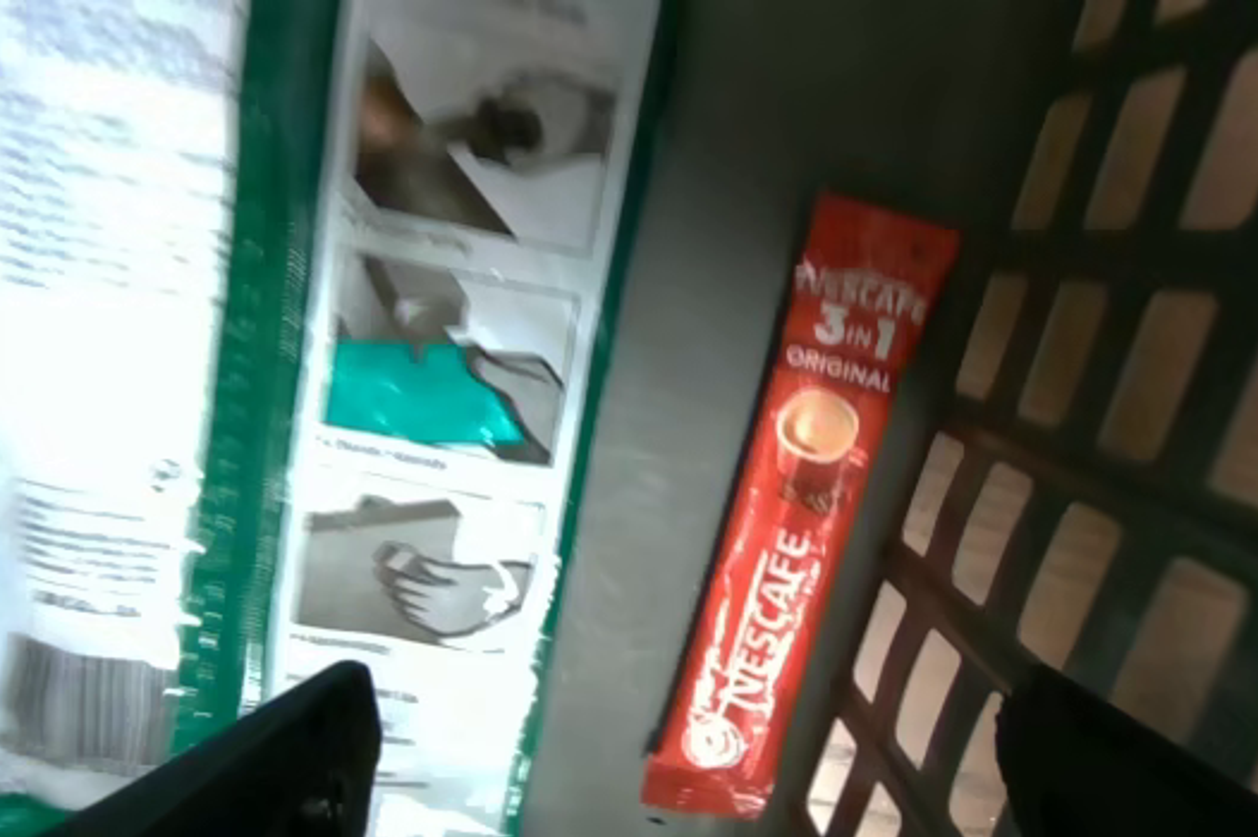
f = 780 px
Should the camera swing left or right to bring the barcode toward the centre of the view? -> Left
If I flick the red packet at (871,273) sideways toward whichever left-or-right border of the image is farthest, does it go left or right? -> Left
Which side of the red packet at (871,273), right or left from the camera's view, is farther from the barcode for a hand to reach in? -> Right
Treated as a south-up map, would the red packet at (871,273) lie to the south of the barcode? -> Yes
